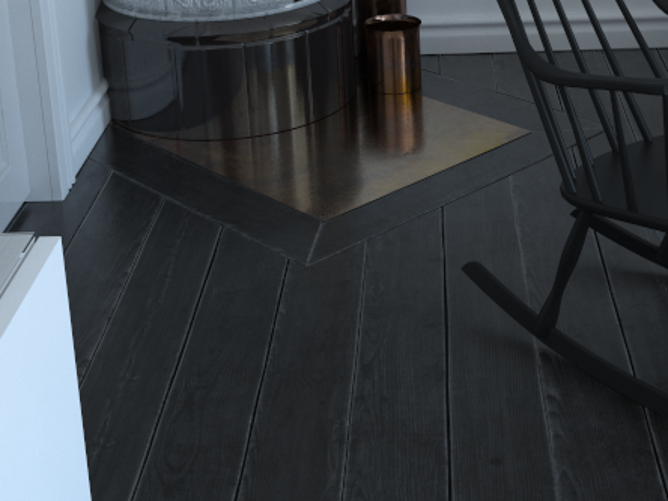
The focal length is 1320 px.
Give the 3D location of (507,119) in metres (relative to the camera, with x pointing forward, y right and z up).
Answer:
(3.69, 0.48, 0.36)

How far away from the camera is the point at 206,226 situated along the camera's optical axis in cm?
319

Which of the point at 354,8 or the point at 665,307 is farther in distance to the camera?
the point at 354,8

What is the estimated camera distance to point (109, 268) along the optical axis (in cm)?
302

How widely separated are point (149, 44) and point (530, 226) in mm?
1184

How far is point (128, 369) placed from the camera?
8.69 ft

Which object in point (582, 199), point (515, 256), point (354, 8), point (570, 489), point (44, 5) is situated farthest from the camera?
point (354, 8)

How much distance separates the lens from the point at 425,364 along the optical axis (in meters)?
2.60

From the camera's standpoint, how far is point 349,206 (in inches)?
127

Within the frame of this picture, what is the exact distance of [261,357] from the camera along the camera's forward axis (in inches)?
105

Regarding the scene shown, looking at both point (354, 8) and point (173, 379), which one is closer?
point (173, 379)

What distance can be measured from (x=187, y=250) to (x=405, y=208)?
1.74 ft

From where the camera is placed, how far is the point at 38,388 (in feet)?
4.65

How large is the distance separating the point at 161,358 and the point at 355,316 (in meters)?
0.40

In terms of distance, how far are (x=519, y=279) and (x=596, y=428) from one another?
0.54 m

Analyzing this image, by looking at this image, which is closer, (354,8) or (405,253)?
(405,253)

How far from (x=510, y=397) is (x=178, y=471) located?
604mm

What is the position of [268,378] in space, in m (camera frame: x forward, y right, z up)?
(2.59, -0.12, -0.23)

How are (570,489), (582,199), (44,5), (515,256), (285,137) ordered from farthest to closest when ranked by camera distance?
(285,137), (44,5), (515,256), (582,199), (570,489)

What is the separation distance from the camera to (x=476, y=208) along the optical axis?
3196 millimetres

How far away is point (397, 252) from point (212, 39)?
894 mm

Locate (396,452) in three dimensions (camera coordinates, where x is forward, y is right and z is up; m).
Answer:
(2.37, 0.11, -0.33)

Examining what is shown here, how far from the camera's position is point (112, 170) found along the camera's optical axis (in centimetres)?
352
